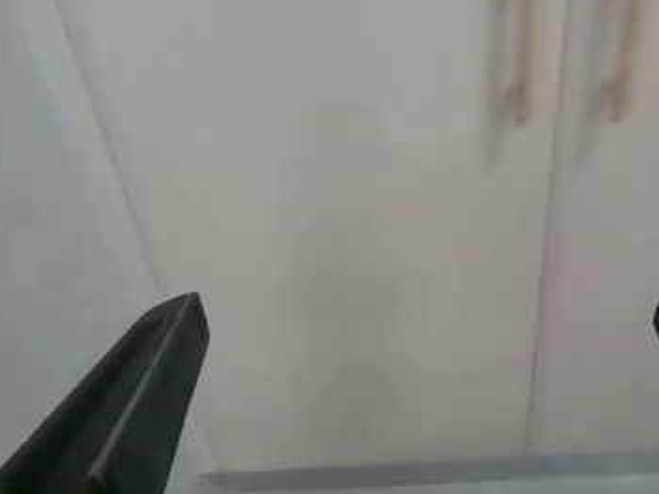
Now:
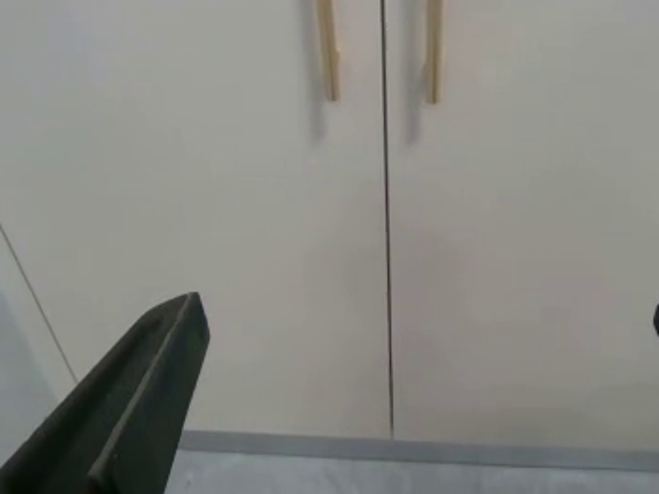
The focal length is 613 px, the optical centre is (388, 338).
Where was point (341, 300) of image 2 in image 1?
[491, 317]
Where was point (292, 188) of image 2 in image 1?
[461, 210]
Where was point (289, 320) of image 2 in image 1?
[436, 342]
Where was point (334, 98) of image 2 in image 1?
[517, 123]
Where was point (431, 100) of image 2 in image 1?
[615, 117]
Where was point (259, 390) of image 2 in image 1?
[394, 415]
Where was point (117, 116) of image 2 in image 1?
[294, 151]
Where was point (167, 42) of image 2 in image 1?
[358, 75]
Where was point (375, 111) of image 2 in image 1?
[552, 130]
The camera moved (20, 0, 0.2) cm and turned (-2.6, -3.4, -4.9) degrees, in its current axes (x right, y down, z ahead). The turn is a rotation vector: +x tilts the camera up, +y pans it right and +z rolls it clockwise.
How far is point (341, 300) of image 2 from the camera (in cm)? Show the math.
Same point in image 1: (491, 317)
Lens distortion: small
Without the rotation = (491, 317) rotated by (2.6, 3.4, 4.9) degrees = (532, 299)
Shift in x = 532 - 341 = 191 px
Pixels from centre = 532 - 388 = 144 px
Depth = (focal length * move right - pixels from centre * move ahead) / shift = (613 * 20 - 144 * 0.2) / 191 = (12260 - 28.8) / 191 = 12231.2 / 191 = 64.0 cm
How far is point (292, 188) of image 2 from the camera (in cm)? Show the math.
Same point in image 1: (461, 210)
Lens distortion: small
Without the rotation = (461, 210) rotated by (2.6, 3.4, 4.9) degrees = (511, 188)
Shift in x = 511 - 292 = 219 px
Pixels from centre = 511 - 388 = 123 px
Depth = (focal length * move right - pixels from centre * move ahead) / shift = (613 * 20 - 123 * 0.2) / 219 = (12260 - 24.6) / 219 = 12235.4 / 219 = 55.9 cm
